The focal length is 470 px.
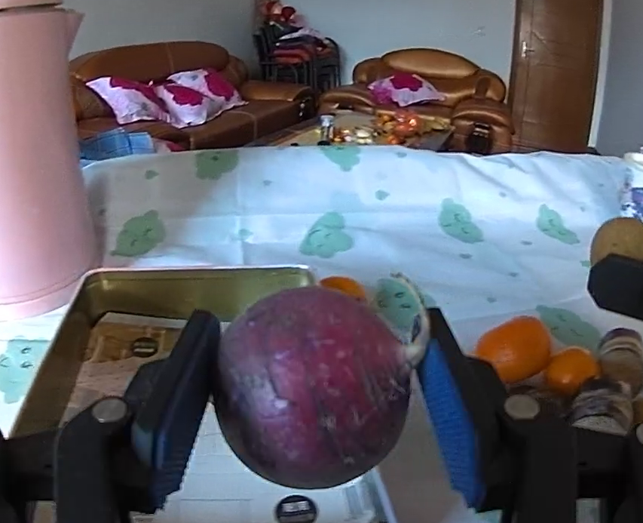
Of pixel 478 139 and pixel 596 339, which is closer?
pixel 596 339

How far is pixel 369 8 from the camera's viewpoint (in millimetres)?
3977

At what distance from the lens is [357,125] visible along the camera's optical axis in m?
2.268

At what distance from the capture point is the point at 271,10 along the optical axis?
4.000m

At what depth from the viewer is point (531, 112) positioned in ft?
12.905

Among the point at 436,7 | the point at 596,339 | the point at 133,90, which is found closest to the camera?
the point at 596,339

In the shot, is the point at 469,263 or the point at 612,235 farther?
the point at 469,263

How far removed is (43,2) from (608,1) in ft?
15.426

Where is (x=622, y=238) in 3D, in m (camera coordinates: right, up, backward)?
(0.099, 0.004, -0.129)

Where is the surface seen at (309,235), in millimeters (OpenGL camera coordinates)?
(-11, 24, -435)

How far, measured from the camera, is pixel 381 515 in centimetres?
14.8

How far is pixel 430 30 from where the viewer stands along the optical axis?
3883 millimetres

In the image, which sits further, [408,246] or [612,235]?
[408,246]

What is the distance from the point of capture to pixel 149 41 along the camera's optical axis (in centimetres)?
299.5

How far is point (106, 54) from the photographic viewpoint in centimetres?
245.0

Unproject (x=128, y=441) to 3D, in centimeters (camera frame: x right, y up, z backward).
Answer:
(-3.5, -3.4, -7.5)

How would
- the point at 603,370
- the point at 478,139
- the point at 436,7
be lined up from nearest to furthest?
the point at 603,370 < the point at 478,139 < the point at 436,7

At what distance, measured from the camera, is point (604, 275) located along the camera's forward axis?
128 millimetres

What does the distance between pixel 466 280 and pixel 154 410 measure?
0.333 meters

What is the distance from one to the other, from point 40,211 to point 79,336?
10.3cm

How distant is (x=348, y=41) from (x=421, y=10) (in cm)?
79.7

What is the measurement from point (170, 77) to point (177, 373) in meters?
3.217

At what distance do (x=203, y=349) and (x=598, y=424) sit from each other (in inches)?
7.62
